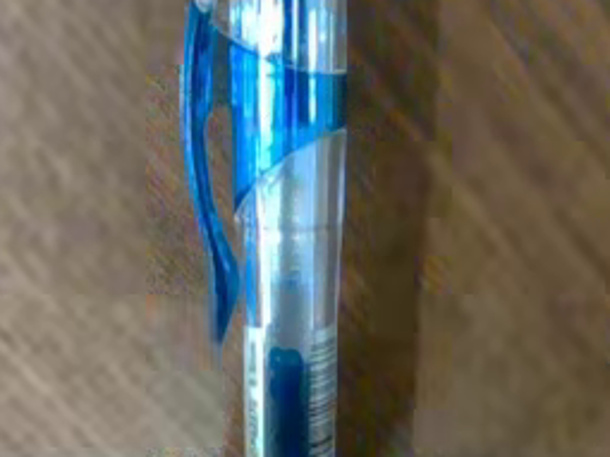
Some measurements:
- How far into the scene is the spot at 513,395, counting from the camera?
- 9 centimetres.
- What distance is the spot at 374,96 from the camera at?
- 8 centimetres.
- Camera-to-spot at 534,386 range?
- 9 centimetres.
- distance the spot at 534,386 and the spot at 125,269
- 5 centimetres.
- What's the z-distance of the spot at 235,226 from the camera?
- 9 centimetres.
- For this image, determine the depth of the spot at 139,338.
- 9 centimetres.
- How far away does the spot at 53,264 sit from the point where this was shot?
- 9 centimetres.
